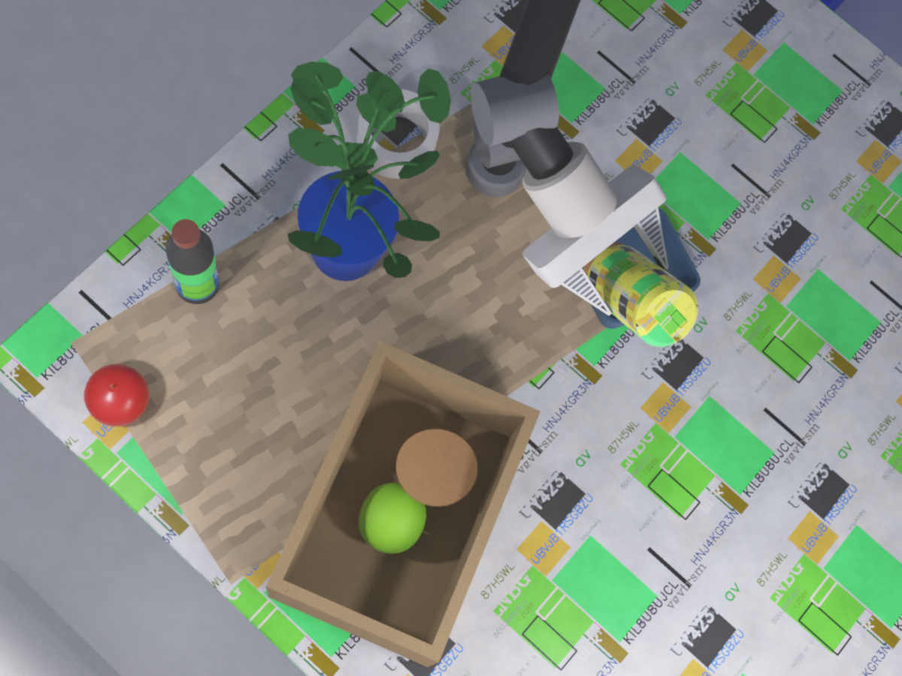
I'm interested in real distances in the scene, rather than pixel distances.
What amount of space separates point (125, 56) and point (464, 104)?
1.113 m

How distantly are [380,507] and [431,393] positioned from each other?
0.156 m

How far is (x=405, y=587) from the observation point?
1436mm

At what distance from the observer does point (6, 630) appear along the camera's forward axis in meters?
1.393

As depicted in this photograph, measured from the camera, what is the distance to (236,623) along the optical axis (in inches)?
85.89

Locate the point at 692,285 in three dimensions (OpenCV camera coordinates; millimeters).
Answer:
(312, -67, 1589)

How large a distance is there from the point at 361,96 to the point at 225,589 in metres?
0.583

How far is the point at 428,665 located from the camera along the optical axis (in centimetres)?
139.0

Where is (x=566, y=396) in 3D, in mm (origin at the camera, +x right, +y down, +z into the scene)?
(144, 73, 1532)

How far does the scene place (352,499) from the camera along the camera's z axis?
4.786 ft

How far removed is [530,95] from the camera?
1100 mm

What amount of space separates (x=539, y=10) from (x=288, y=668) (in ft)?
4.699

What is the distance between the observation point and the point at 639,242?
1.603 m

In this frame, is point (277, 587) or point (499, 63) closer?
point (277, 587)

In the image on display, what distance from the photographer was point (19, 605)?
68.33 inches

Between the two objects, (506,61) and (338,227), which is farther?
(338,227)

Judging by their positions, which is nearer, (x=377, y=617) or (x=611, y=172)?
(x=377, y=617)
